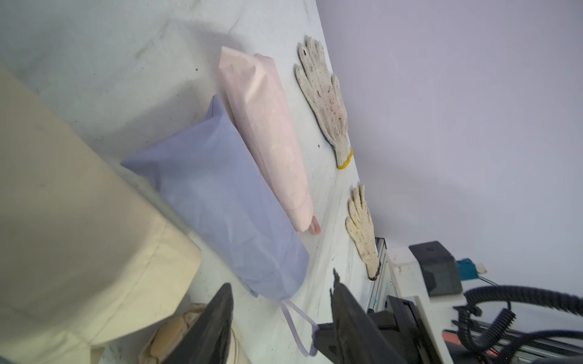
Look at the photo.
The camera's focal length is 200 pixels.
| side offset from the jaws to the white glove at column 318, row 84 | right by 2.2 inches |
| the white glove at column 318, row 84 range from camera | 14.1 inches |
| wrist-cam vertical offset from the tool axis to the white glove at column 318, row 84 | up by 2.6 inches |
